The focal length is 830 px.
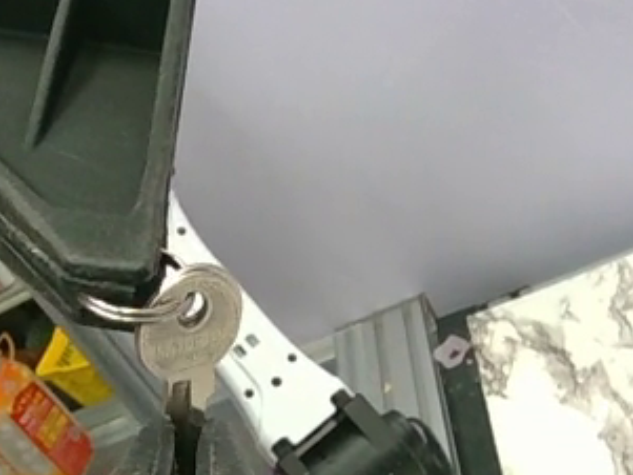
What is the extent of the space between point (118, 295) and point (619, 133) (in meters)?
0.67

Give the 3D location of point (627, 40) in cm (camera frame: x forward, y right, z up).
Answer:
(68.1, 23.6, 14.9)

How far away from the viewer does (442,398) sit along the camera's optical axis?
691mm

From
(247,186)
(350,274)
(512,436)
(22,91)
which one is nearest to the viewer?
(22,91)

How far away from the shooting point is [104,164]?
136mm

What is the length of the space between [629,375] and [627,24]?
0.27 m

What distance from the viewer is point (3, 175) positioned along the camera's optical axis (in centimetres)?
12.9

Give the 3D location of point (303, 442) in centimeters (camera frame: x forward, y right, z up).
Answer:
(48.9, -0.8, -12.3)

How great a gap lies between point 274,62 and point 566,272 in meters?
0.33

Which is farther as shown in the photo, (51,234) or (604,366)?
(604,366)

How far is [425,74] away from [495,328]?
222 mm

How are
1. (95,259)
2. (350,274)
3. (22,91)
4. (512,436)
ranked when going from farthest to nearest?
(350,274)
(512,436)
(22,91)
(95,259)

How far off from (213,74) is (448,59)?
0.19 metres

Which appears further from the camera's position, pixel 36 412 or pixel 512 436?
pixel 36 412

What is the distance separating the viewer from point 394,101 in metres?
0.70

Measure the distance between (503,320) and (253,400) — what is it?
307 mm

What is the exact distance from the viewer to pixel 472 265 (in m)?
0.79

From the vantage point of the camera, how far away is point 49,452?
0.78 meters

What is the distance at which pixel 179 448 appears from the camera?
0.12 meters

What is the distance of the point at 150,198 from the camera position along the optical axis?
0.13m

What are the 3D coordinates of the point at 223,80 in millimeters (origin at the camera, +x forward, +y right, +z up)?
(689, -77, 127)

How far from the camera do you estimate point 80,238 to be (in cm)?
12.1

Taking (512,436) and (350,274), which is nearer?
(512,436)
